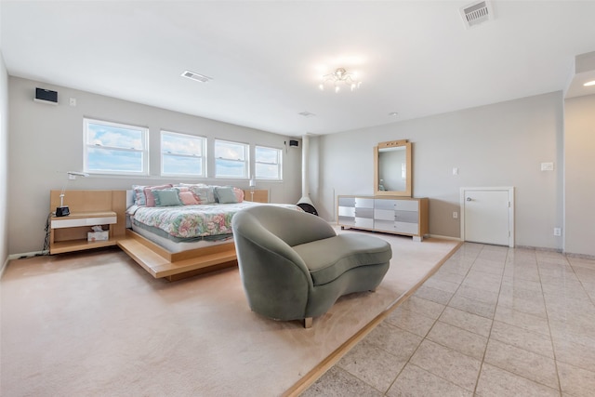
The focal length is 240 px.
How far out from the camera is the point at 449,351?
58.3 inches

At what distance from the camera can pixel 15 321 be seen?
179 cm

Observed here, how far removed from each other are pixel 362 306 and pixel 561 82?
4.29 meters

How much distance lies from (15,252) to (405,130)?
7029 millimetres

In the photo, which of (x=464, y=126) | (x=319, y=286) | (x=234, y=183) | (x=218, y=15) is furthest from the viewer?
(x=234, y=183)

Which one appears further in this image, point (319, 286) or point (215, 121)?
point (215, 121)

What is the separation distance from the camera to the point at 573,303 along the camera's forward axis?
6.78 ft

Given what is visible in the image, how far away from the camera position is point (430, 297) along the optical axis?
7.27ft

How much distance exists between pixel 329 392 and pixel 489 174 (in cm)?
474

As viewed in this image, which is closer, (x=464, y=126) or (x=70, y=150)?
(x=70, y=150)

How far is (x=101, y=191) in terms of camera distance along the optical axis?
12.7 feet

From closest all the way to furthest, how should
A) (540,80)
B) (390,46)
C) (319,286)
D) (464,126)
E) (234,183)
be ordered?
(319,286), (390,46), (540,80), (464,126), (234,183)

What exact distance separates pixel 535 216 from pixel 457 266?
2039mm

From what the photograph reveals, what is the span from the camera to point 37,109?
3.44m

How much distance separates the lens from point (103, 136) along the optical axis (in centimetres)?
402

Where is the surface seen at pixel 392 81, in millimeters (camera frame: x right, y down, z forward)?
(1346, -1654, 3330)

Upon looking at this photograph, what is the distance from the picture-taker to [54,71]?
311 cm

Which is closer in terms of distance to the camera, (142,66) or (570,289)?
(570,289)

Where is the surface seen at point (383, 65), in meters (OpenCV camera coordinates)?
(1.06, -1.63, 2.89)

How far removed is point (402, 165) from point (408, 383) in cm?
477

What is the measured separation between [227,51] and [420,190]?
447cm

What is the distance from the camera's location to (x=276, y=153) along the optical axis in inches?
264

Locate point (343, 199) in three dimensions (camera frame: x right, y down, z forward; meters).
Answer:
(1.14, 0.02, 5.84)
